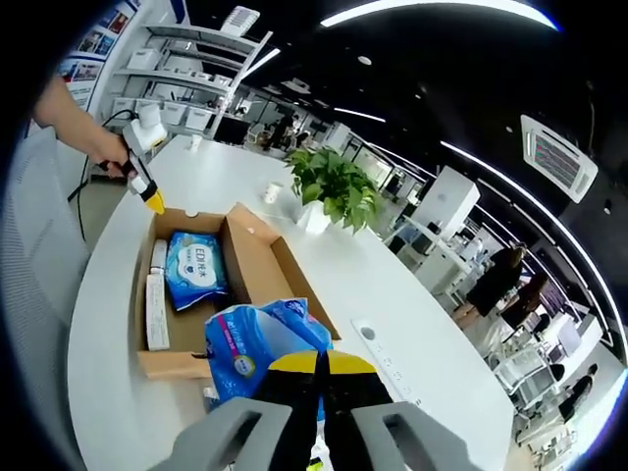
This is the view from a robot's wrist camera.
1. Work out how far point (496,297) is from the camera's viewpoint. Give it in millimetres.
1870 millimetres
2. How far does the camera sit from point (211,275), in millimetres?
332 millimetres
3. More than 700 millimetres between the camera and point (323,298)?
No
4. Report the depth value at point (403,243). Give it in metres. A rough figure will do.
3.98 metres
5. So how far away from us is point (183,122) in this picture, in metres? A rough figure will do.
1.56 metres
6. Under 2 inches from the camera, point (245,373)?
No
